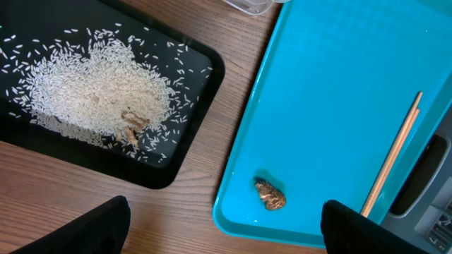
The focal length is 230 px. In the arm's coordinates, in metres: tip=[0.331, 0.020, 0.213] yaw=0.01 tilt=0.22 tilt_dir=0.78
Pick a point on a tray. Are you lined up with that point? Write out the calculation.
Tray: at (358, 53)
Going straight down, the gripper lands at: (199, 104)
Gap right in the picture ≈ 0.217 m
Gap up in the picture ≈ 0.068 m
Picture right, in the arm's axes = (cos(yaw), sin(yaw)) = (cos(0.01), sin(0.01)) = (1.000, 0.010)
Picture up, in the arm's axes = (-sin(yaw), cos(yaw)) = (-0.010, 1.000)
Move = gap right × picture right + gap up × picture up = 0.217 × (1.000, 0.010) + 0.068 × (-0.010, 1.000) = (0.216, 0.070) m
Target = tip + move = (0.331, 0.020) + (0.216, 0.070) = (0.547, 0.090) m
Distance to move = √(0.216² + 0.070²) = 0.227 m
Lined up (within 0.02 m)? 0.227 ≥ 0.02, so no
